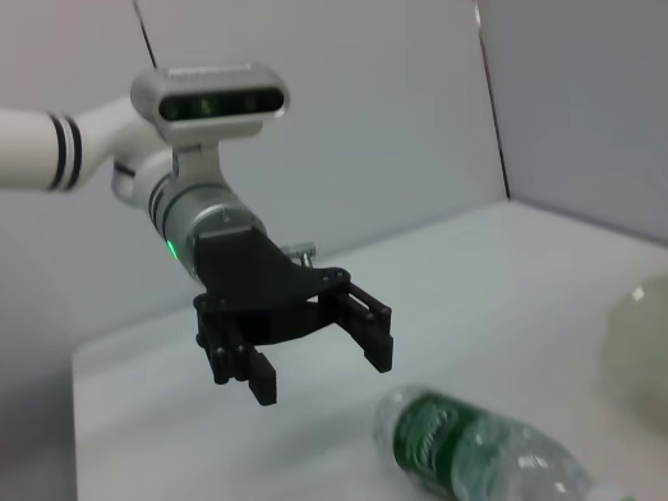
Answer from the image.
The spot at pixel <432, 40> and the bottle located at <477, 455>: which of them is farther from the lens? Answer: spot at pixel <432, 40>
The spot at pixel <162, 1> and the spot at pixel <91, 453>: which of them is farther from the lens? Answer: spot at pixel <162, 1>
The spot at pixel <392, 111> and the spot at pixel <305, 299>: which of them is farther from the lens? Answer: spot at pixel <392, 111>
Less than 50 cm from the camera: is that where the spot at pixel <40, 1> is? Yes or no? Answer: no
